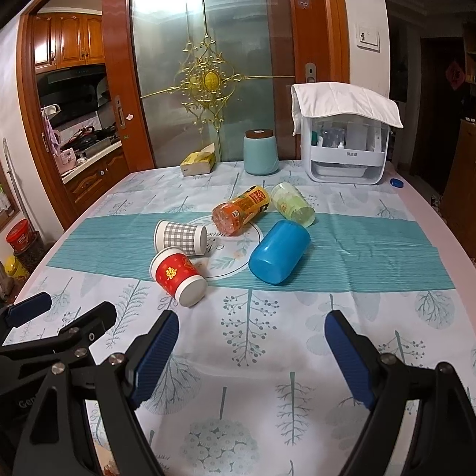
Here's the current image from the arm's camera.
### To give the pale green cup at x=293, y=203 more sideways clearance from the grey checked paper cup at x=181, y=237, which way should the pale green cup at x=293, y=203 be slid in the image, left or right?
right

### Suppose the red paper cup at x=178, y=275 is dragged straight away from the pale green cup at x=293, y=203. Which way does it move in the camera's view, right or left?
left

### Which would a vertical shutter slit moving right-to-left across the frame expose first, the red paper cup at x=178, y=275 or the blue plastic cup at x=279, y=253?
the blue plastic cup

